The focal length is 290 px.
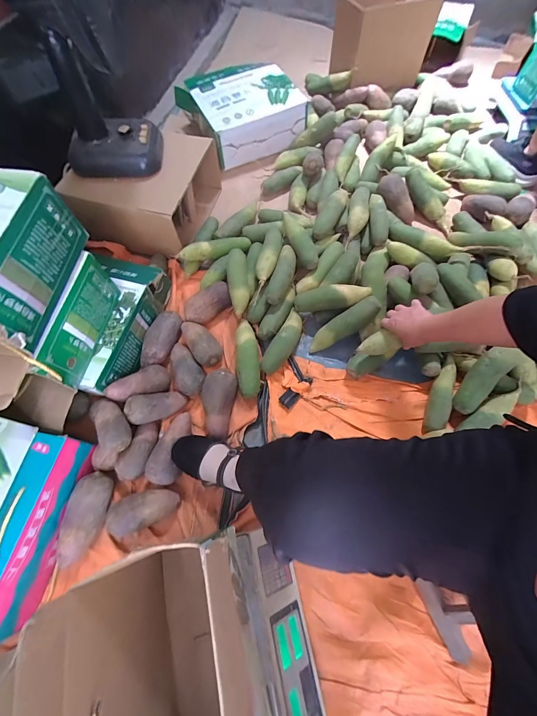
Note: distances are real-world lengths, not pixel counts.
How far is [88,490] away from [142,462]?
4.25 inches

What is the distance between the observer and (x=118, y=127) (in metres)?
0.819

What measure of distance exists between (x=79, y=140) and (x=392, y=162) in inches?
39.14

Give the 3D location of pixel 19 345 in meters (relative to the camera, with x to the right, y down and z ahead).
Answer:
(-0.383, -0.019, 0.452)

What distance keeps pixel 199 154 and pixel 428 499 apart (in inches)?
41.56

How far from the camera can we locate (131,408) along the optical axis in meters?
0.644

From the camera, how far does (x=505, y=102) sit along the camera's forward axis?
1241 millimetres

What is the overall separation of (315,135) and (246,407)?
1057 millimetres

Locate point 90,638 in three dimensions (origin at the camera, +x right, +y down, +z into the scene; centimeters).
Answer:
(-18.1, 28.7, 30.0)

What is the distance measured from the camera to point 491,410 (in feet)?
2.166

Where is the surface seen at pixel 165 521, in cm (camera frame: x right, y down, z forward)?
(-22.3, 35.2, 63.2)

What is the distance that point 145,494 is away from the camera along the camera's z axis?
611 millimetres

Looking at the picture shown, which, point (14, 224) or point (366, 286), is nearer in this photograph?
point (14, 224)

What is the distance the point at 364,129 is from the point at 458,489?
1378mm

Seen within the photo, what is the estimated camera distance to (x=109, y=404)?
65.2 cm

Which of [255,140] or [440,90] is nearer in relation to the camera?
[255,140]

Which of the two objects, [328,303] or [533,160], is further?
[533,160]

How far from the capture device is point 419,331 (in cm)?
56.3

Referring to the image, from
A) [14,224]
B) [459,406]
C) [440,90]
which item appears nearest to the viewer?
[14,224]

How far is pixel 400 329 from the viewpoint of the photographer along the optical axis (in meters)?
0.613

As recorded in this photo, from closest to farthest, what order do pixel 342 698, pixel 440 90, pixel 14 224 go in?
1. pixel 14 224
2. pixel 342 698
3. pixel 440 90

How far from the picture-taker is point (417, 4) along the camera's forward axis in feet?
3.818

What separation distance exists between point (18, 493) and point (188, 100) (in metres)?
1.397
